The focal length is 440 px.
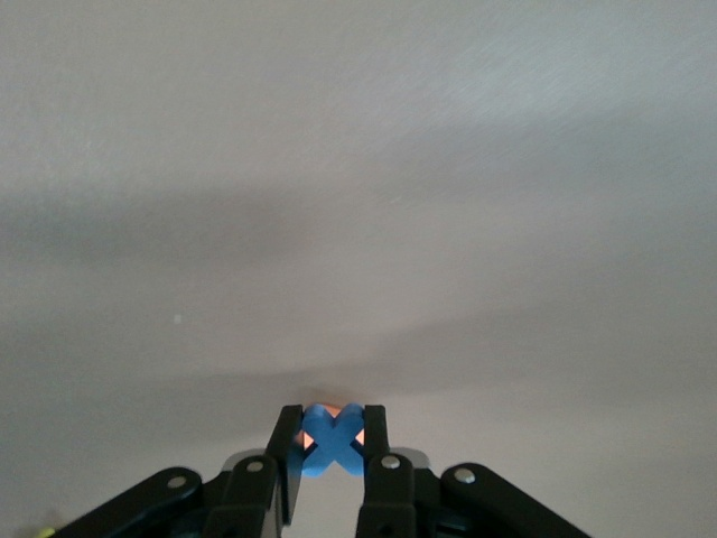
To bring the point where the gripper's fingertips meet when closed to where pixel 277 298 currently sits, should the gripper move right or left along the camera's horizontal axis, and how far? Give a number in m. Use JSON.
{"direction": "left", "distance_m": 0.026}

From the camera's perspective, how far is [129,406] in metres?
0.197

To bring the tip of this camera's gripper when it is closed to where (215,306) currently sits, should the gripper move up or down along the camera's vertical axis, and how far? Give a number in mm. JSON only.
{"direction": "up", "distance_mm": 44}

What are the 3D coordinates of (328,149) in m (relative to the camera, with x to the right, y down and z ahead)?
(-0.013, -0.050, 0.177)

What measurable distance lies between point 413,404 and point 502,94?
0.475ft

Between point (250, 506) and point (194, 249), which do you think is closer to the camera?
point (250, 506)

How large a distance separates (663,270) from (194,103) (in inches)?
8.75

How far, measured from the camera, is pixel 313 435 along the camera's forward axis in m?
0.153

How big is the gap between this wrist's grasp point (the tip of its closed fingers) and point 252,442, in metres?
0.064

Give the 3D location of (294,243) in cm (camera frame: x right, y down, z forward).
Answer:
(-2.9, -1.2, 18.6)

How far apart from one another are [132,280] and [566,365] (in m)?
0.205

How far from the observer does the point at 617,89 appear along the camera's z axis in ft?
0.597

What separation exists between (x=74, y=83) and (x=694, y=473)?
35.2 cm

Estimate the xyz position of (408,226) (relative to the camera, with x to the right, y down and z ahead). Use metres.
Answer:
(0.020, -0.019, 0.188)

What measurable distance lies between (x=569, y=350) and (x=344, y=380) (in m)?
0.111

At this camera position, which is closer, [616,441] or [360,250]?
[360,250]

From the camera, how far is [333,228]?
18.5 cm

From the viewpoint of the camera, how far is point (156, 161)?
173 millimetres

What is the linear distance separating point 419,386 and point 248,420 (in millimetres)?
83

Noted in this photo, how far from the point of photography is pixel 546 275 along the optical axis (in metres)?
0.200

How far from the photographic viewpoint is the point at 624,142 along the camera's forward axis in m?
0.188

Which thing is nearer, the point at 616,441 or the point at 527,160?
the point at 527,160

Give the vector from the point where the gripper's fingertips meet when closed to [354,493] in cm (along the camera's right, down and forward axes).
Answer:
(0.7, 5.4, 5.6)

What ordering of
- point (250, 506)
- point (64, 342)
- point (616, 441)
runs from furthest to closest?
point (616, 441), point (64, 342), point (250, 506)

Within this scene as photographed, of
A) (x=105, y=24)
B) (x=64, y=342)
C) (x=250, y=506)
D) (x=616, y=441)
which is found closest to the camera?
(x=250, y=506)

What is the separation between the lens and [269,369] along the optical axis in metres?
0.199

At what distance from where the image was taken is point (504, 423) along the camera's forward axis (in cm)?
21.7
